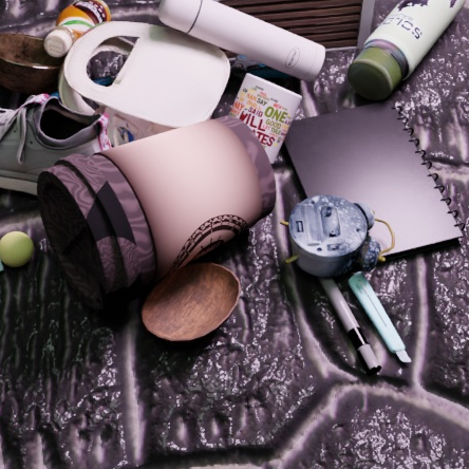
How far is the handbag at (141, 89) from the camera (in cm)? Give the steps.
Edges: (58, 82), (227, 82)
Actual size across the view ≈ 21.5 cm
Apparent size = 227 − 58 = 169 px
Focal length ≈ 970 px
Depth = focal length × actual size ÷ apparent size = 970 × 21.5 ÷ 169 = 123.4 cm
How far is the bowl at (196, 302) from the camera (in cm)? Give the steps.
Edges: (144, 302), (238, 302)
Actual size across the view ≈ 10.3 cm
Apparent size = 238 − 144 = 94 px
Depth = focal length × actual size ÷ apparent size = 970 × 10.3 ÷ 94 = 106.3 cm
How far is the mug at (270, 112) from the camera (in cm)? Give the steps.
Edges: (298, 94), (269, 160)
Actual size across the view ≈ 9.1 cm
Apparent size = √((298 − 269)² + (160 − 94)²) = 72 px
Depth = focal length × actual size ÷ apparent size = 970 × 9.1 ÷ 72 = 122.6 cm
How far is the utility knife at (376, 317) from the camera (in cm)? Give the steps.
Edges: (353, 274), (406, 363)
Actual size across the view ≈ 11.5 cm
Apparent size = √((406 − 353)² + (363 − 274)²) = 104 px
Depth = focal length × actual size ÷ apparent size = 970 × 11.5 ÷ 104 = 107.3 cm
